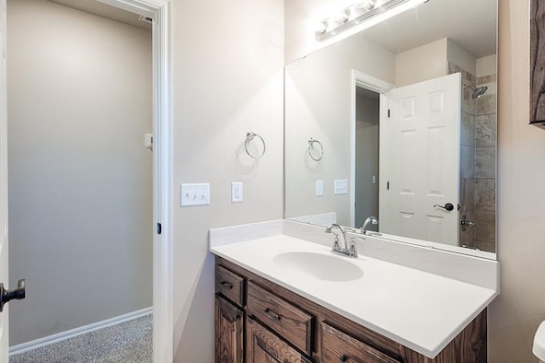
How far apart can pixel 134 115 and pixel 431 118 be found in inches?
87.7

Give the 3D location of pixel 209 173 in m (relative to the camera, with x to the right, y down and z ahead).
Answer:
(-0.37, -0.05, 1.63)

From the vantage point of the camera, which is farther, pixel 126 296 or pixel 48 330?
pixel 126 296

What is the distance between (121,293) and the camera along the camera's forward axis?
235 centimetres

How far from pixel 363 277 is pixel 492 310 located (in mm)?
479

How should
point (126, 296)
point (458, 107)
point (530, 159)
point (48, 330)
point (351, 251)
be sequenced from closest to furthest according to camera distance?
point (530, 159) → point (458, 107) → point (351, 251) → point (48, 330) → point (126, 296)

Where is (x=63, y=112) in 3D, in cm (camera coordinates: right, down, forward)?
(-156, -51, 206)

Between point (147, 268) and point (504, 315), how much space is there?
2494mm

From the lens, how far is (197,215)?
5.20 ft

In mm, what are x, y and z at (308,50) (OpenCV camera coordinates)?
(237, -859, 1834)

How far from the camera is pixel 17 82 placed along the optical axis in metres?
1.89

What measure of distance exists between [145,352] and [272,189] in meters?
1.46

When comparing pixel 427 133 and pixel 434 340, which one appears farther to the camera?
pixel 427 133

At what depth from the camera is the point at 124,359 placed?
6.08ft

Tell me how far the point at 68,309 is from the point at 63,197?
854 millimetres

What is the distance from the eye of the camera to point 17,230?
1896 mm

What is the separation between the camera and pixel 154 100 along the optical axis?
4.86 feet

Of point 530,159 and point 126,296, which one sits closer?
point 530,159

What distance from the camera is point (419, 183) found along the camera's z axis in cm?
135

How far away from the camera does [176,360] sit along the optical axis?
4.99 ft

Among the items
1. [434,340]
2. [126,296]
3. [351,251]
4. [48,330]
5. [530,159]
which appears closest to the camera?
[434,340]

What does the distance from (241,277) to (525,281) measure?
1.15m

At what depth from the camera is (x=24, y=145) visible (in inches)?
75.7
